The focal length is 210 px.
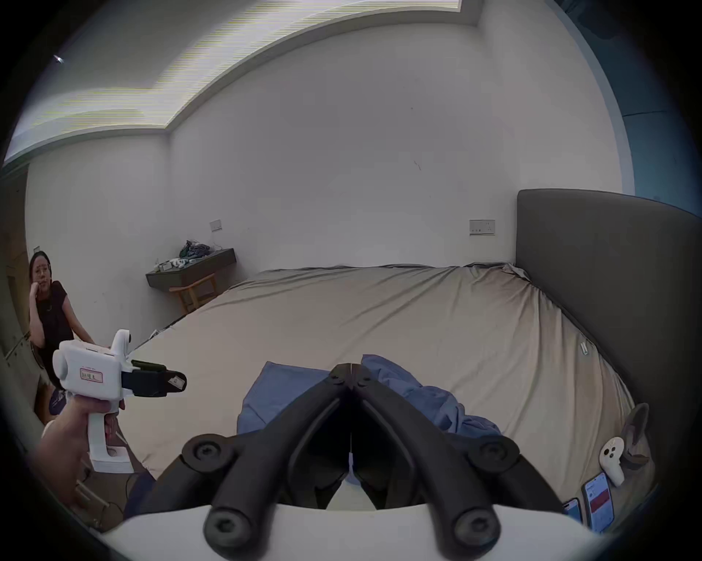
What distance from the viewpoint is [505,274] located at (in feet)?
3.313

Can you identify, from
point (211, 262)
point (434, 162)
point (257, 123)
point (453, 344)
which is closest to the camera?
point (453, 344)

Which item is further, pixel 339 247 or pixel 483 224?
pixel 339 247

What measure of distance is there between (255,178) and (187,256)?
0.990 meters

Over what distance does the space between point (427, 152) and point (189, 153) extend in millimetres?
2246

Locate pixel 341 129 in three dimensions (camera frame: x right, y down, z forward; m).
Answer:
(-0.059, -0.986, 1.121)

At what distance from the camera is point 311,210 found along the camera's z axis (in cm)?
139.8

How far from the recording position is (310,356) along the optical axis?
63.4 cm

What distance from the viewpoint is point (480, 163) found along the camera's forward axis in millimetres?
973

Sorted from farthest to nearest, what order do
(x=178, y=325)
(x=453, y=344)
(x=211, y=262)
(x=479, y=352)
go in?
1. (x=211, y=262)
2. (x=178, y=325)
3. (x=453, y=344)
4. (x=479, y=352)

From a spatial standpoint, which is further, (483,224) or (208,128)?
(208,128)

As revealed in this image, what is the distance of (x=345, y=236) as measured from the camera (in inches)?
55.47

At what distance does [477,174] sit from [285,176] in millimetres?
1296

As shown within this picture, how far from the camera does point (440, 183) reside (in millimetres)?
1104

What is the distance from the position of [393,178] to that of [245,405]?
1328 millimetres

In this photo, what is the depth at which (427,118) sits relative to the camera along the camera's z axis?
0.956 meters

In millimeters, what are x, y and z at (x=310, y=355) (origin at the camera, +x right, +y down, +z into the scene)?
(-128, 241, 634)

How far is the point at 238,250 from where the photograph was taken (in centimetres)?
171.4

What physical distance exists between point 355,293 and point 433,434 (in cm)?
98.9

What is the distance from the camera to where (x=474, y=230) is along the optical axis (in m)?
1.144

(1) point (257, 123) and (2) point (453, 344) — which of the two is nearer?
(2) point (453, 344)

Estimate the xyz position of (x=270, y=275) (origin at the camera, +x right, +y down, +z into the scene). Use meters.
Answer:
(-0.621, -0.045, 1.523)

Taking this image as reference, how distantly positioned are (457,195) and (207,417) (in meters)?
1.540
